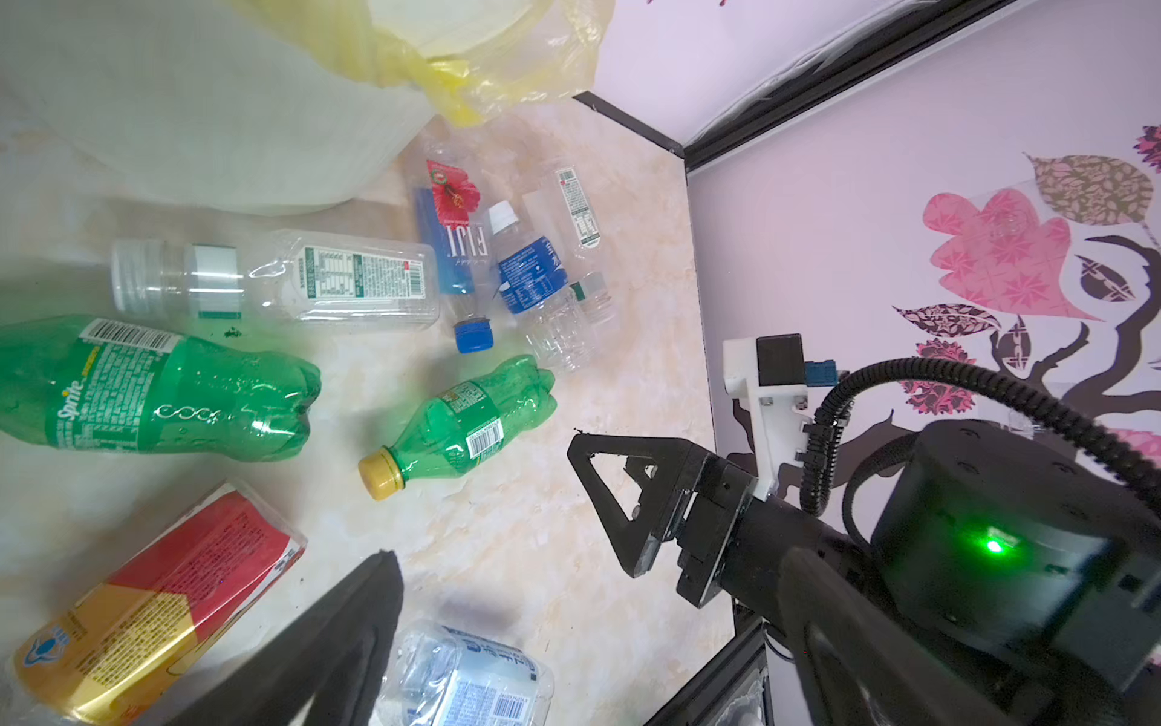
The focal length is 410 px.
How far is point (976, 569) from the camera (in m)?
0.144
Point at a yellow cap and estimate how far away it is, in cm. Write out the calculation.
Pixel: (381, 472)
Endpoints: (370, 455), (391, 494)
Apparent size = sqrt((391 - 370)^2 + (494 - 455)^2) = 44 px
True size ≈ 2.9 cm
Depth = focal length * true size / apparent size = 410 * 2.9 / 44 = 27.0 cm
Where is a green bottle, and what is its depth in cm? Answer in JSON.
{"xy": [139, 394], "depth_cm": 19.1}
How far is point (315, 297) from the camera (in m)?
0.247
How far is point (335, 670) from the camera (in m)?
0.073
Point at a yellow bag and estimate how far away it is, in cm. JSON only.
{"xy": [538, 62], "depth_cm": 18.1}
